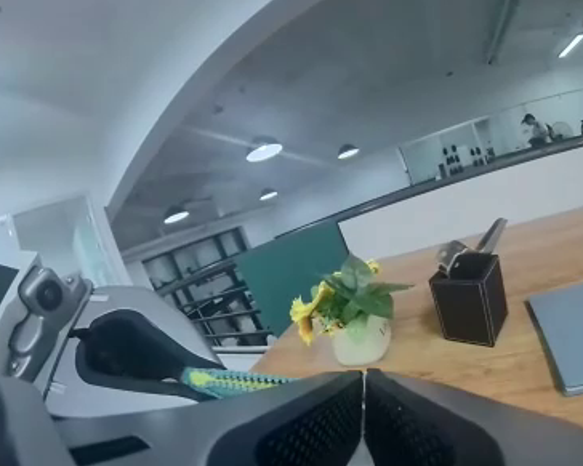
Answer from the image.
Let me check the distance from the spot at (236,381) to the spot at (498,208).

Approximately 0.90 metres

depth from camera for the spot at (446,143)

Approximately 4.20 metres

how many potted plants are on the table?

just one

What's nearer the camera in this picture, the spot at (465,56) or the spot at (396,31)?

The spot at (396,31)

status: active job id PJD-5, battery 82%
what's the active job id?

the active job id is PJD-5.

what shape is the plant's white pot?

it's rounded, like a small bowl.

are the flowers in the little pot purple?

no, they're yellow

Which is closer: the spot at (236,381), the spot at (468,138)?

The spot at (236,381)

